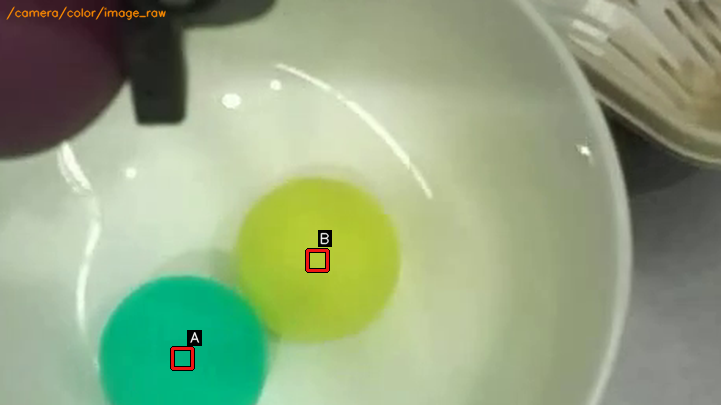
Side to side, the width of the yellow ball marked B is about 4.0 centimetres.
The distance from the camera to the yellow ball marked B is 27.1 centimetres.
